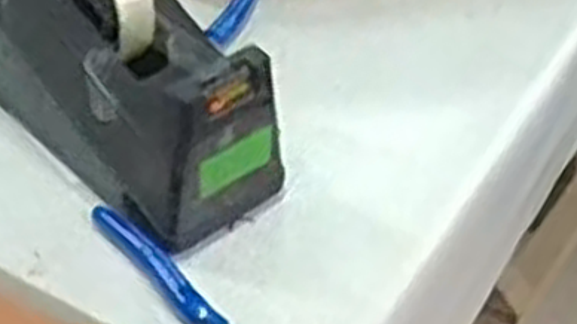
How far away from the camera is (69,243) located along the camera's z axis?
530mm

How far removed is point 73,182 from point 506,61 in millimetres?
272

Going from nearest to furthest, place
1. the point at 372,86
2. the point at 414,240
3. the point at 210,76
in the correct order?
the point at 210,76, the point at 414,240, the point at 372,86

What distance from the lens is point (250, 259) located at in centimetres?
53.5

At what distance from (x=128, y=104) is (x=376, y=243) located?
138mm

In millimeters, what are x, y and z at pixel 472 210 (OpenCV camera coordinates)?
(98, 26, 601)

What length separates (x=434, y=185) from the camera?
1.941ft

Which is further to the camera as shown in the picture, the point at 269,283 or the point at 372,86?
the point at 372,86

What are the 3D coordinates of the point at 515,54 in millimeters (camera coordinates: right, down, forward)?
(135, -64, 673)

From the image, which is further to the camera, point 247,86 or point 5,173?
point 5,173

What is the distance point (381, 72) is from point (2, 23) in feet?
0.746

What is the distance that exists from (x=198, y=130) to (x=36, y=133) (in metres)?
0.126

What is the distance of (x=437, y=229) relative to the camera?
558 millimetres

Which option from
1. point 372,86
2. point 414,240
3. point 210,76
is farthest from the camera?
point 372,86

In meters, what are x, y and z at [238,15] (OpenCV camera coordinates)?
(-0.030, -0.089, 0.678)

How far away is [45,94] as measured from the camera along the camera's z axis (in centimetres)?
54.5

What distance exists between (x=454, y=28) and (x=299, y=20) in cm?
9.4

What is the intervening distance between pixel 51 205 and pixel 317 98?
0.568ft

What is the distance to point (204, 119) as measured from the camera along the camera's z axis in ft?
1.603

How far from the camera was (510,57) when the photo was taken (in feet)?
2.203

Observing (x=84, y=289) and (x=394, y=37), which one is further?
(x=394, y=37)

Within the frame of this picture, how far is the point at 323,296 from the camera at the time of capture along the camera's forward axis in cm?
52.4

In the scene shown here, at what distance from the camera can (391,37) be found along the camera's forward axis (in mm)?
669
